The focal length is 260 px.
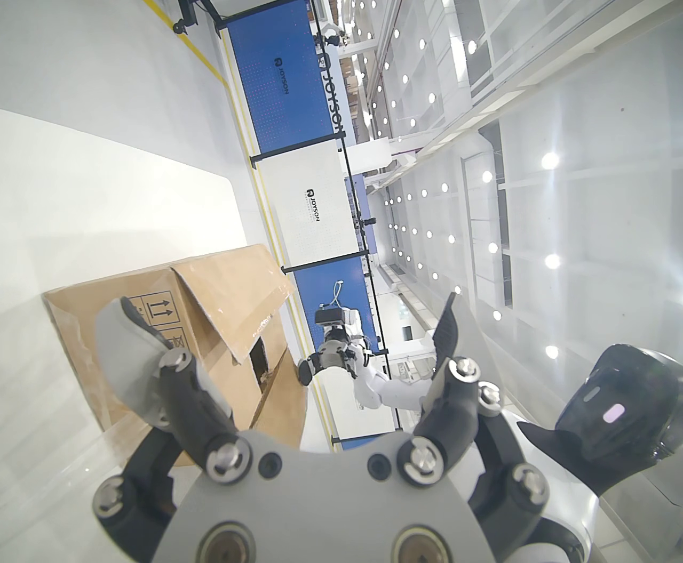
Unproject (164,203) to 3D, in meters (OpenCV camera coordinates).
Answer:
(-0.313, -0.159, 0.482)

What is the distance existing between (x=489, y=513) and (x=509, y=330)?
20.553ft

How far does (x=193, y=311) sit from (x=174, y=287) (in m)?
0.030

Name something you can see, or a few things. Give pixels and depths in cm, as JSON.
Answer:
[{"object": "box", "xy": [159, 319], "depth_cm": 24.1}]

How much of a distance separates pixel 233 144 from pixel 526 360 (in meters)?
5.995

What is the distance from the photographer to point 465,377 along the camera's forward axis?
0.254 feet

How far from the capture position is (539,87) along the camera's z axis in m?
3.454

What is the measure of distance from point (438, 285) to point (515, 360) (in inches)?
106.67

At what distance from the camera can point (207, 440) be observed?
0.224 feet

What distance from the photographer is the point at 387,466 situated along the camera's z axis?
0.058 m

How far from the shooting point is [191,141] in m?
1.778

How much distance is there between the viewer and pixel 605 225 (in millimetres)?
3037

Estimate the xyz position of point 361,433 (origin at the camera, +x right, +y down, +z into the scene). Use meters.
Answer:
(0.543, 2.268, 3.890)

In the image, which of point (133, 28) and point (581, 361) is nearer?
point (133, 28)

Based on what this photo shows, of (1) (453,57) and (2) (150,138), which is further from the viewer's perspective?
(1) (453,57)

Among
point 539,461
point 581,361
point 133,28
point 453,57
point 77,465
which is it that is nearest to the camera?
point 77,465

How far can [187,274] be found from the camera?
0.809 feet

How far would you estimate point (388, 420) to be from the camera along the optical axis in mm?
3802
